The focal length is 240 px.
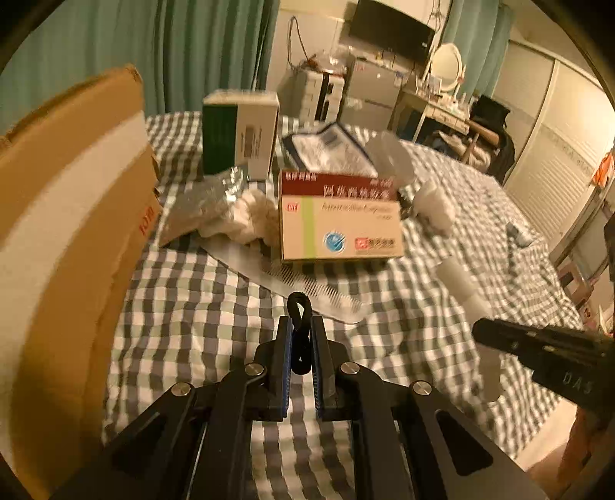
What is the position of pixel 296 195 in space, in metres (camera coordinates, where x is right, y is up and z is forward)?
(-0.001, 0.052, 0.178)

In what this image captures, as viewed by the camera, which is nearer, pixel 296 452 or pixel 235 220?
pixel 296 452

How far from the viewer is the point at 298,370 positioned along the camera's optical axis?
115 mm

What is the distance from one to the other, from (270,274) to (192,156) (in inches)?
7.94

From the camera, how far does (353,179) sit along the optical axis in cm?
18.8

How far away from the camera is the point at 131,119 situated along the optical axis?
0.358ft

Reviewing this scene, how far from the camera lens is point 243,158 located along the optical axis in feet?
0.741

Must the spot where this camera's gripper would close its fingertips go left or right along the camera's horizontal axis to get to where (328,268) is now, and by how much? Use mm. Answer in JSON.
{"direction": "right", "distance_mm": 26}

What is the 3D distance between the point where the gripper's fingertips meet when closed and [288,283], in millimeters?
59

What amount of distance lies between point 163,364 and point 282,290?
0.341 ft

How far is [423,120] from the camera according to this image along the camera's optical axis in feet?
4.607

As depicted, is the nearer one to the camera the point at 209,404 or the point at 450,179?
the point at 209,404

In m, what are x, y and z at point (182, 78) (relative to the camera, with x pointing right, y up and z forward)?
(-0.924, 1.464, 1.279)

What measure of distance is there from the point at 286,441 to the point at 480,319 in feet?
0.507

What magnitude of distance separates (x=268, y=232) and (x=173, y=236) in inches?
3.27

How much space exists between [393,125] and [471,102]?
1.033 metres

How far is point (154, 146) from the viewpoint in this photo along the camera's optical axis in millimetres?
265

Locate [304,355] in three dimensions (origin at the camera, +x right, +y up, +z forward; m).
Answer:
(0.003, -0.048, 0.116)

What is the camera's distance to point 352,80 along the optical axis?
1.204 m

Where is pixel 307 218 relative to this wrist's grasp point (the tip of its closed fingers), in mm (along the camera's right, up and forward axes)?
(7, 68, 46)

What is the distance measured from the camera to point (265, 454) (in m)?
0.108

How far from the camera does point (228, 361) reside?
0.139 metres

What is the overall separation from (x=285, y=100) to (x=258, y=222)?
1877mm

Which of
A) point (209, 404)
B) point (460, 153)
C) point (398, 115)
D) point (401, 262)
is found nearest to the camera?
point (209, 404)

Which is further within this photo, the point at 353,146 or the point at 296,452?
the point at 353,146

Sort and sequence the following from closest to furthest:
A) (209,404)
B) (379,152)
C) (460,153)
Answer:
(209,404) < (379,152) < (460,153)

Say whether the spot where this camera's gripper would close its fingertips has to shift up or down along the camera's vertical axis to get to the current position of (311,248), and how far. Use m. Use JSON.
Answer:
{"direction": "up", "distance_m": 0.045}
